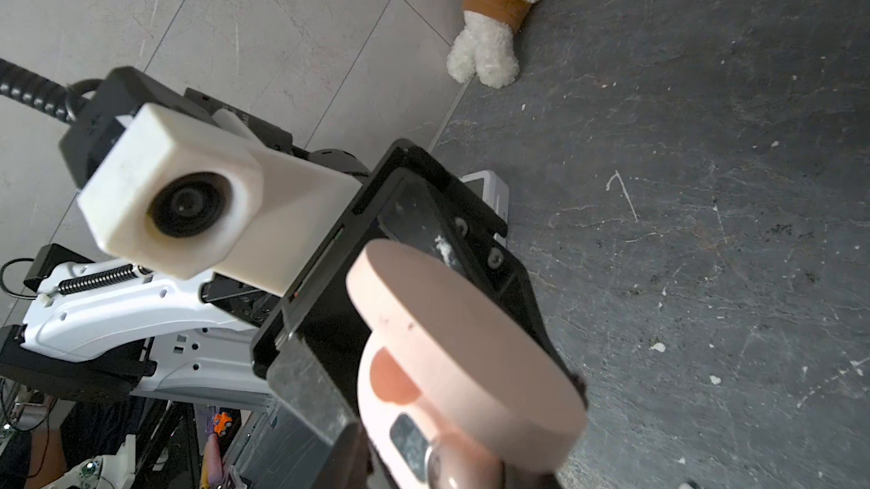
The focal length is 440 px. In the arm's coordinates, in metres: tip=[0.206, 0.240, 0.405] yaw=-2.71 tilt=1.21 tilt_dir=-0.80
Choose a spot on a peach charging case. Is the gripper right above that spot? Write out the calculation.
Peach charging case: at (459, 382)
Where the gripper would land: (458, 451)
Error right in the picture ≈ 0.020 m
Error up in the picture ≈ 0.006 m
Picture right, in the arm's axes = (cos(yaw), sin(yaw)) = (cos(-2.71), sin(-2.71)) = (-0.908, -0.418)
Picture up, in the arm's axes = (-sin(yaw), cos(yaw)) = (0.418, -0.908)
Move = error right × picture right + error up × picture up = 0.020 × (-0.908, -0.418) + 0.006 × (0.418, -0.908) = (-0.016, -0.014) m
Goal = tip + move = (0.206, 0.240) + (-0.016, -0.014) = (0.190, 0.226) m
Length of the move = √((-0.016)² + (-0.014)²) = 0.021 m
Lined up (within 0.02 m)? 0.021 ≥ 0.02, so no
